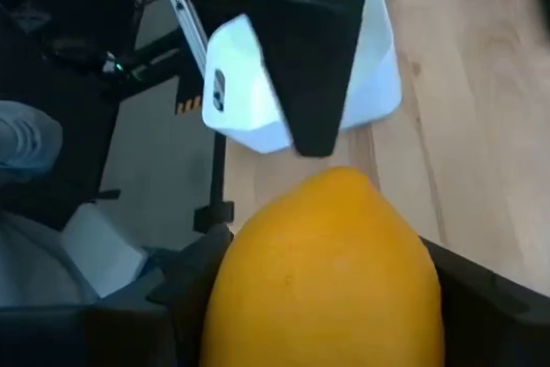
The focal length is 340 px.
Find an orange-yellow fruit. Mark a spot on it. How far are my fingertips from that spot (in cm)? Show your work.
Where the fingertips would meet: at (319, 239), depth: about 10.9 cm
Orange-yellow fruit: at (324, 301), depth: about 5.8 cm
Forward = object depth - fingertip depth = 5.8 - 10.9 = -5.1 cm
Right of the fingertips: about -0.4 cm
Down from the fingertips: about 0.2 cm
Straight-line distance = sqrt(forward^2 + right^2 + down^2) = sqrt((-5.1)^2 + (-0.4)^2 + 0.2^2) = 5.1 cm
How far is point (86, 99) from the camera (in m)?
2.269
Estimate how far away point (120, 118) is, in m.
2.407
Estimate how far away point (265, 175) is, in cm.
38.2
